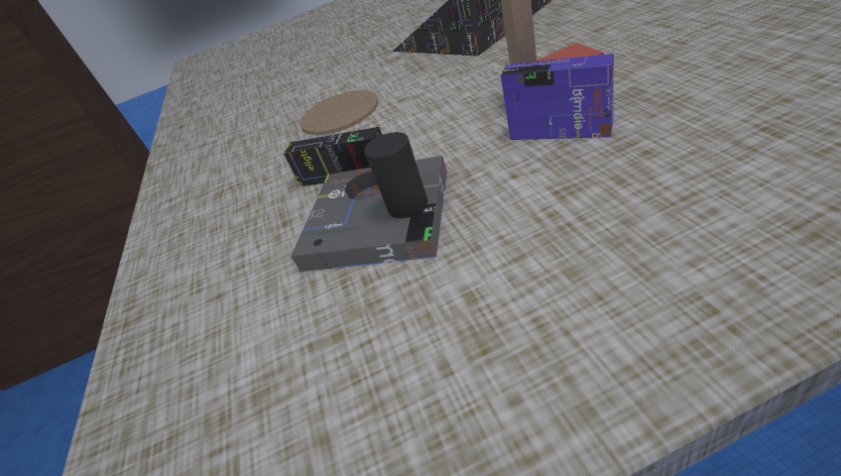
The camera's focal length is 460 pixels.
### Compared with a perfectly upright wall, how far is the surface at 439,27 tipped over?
about 0 deg

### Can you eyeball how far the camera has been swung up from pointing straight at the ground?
about 51 deg

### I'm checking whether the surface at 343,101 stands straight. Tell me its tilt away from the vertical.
about 90 deg

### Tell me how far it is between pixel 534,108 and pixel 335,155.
about 154 millimeters

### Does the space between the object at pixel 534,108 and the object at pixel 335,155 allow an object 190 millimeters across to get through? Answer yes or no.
no

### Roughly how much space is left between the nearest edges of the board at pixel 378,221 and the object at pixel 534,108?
about 57 millimeters

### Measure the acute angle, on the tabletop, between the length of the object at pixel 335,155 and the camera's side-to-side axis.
about 9 deg

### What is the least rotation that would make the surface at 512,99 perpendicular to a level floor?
about 0 deg

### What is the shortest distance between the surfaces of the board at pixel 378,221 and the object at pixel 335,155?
about 9 millimeters

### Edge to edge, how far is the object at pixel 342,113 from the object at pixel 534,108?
about 161 millimeters

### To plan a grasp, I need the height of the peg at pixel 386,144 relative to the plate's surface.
about 46 millimeters

